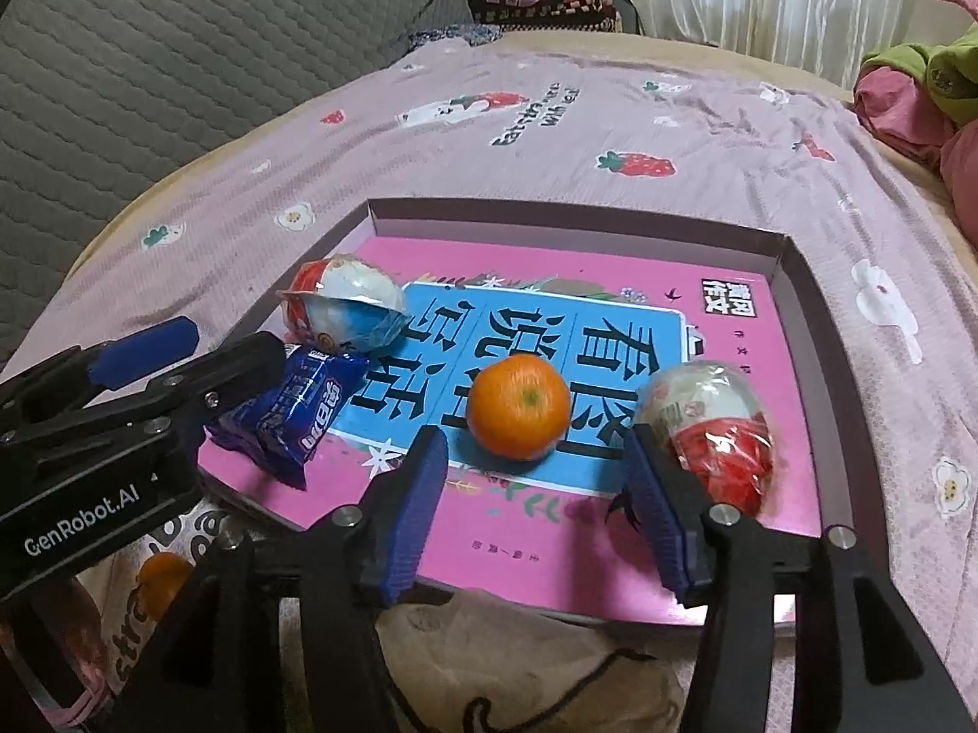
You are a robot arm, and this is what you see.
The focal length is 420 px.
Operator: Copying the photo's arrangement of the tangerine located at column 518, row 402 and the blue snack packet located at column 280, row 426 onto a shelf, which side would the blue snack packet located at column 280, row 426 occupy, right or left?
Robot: Left
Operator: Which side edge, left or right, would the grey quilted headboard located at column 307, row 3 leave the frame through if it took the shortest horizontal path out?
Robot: Left
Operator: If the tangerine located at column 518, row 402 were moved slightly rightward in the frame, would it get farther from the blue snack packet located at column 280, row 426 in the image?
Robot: Yes
